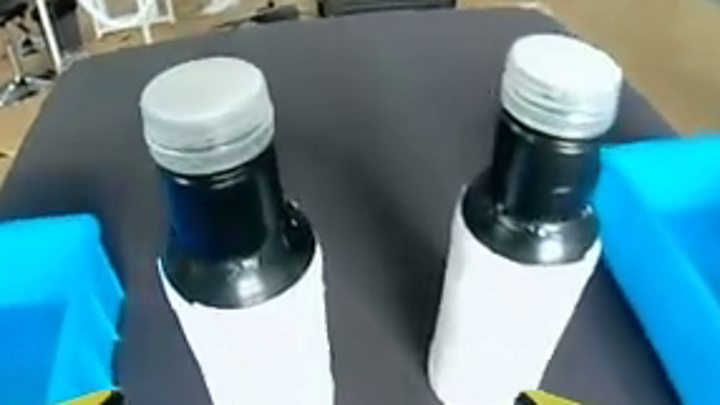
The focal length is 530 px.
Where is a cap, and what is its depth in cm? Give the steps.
Pixel: (207, 109)
Endpoints: (145, 128), (271, 103)
Size in pixels = √((271 − 145)² + (128 − 103)²) = 128 px
Physical size ≈ 3.7 cm
Distance from the camera = focal length × physical size / size in pixels = 530 × 3.7 / 128 = 15.3 cm
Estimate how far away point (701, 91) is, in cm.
202.0
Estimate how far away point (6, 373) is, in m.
0.282
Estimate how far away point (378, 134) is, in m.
0.477
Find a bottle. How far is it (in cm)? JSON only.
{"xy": [527, 247], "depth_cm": 18.7}
